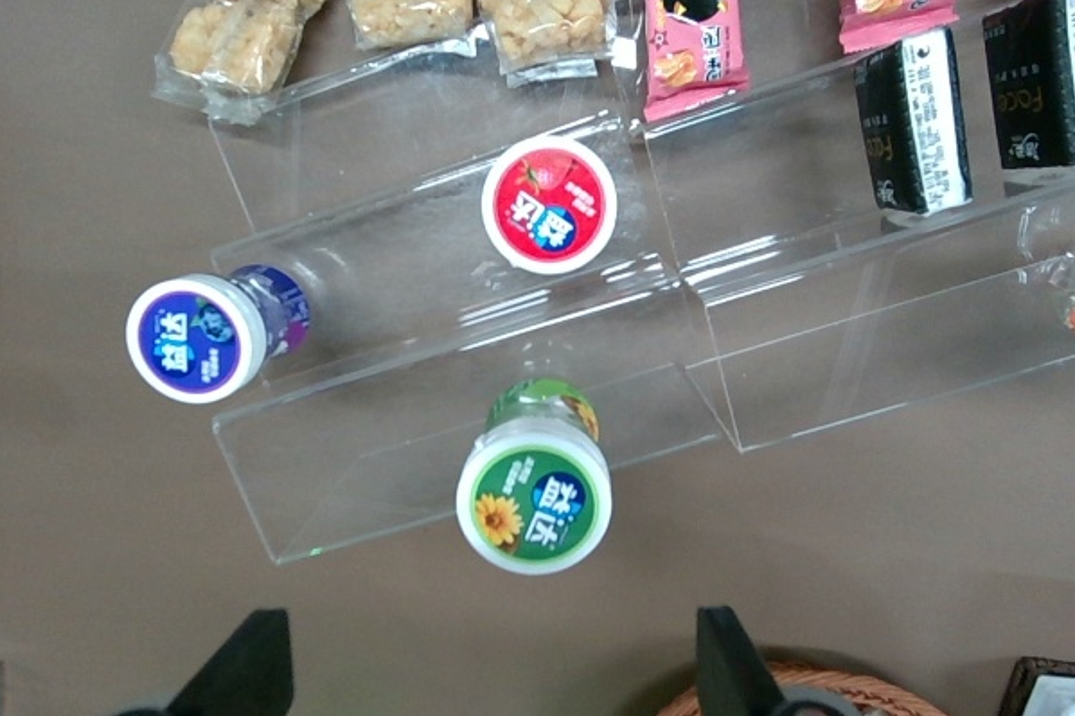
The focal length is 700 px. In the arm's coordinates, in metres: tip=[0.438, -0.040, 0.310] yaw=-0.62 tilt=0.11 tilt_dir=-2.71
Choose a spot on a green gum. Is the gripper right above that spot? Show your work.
Green gum: pixel (536, 493)
Going straight down, the gripper lands at: (530, 475)
Gap right in the picture ≈ 0.002 m
Gap up in the picture ≈ -0.007 m
Picture right, in the arm's axes = (cos(yaw), sin(yaw)) = (cos(-0.62), sin(-0.62)) = (0.814, -0.581)
Picture up, in the arm's axes = (-sin(yaw), cos(yaw)) = (0.581, 0.814)
Move = gap right × picture right + gap up × picture up = 0.002 × (0.814, -0.581) + (-0.007) × (0.581, 0.814) = (-0.002, -0.007) m
Goal = tip + move = (0.438, -0.040) + (-0.002, -0.007) = (0.436, -0.047) m
Distance to move = √((-0.002)² + (-0.007)²) = 0.007 m
Lined up (within 0.02 m)? 0.007 < 0.02, so yes
